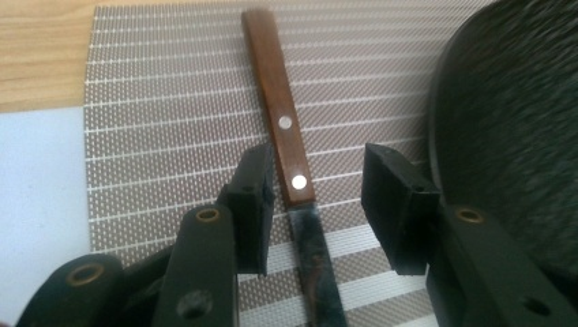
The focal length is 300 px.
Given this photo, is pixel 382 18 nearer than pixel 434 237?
No

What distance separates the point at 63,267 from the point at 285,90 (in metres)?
0.11

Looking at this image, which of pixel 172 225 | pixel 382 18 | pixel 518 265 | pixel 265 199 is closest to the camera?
pixel 518 265

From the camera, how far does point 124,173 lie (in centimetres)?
12.7

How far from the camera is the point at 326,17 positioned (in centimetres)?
17.0

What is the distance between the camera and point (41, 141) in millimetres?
125

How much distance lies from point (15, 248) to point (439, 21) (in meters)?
0.24

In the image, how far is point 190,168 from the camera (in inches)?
5.21

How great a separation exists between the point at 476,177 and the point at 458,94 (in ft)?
0.14

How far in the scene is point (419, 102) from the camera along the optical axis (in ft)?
0.53

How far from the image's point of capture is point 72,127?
0.422 ft

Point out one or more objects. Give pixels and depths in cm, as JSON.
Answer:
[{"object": "placemat", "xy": [169, 123], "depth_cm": 13.6}, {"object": "knife", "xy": [286, 130], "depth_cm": 13.7}]

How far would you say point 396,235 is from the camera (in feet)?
0.26

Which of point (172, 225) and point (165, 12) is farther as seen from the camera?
point (165, 12)

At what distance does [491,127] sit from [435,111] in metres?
0.04

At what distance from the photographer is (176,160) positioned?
13.2cm

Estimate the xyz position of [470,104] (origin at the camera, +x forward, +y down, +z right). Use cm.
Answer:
(14.9, -3.0, 9.2)

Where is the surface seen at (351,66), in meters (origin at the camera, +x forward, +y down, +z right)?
(0.162, -0.054, 0.034)
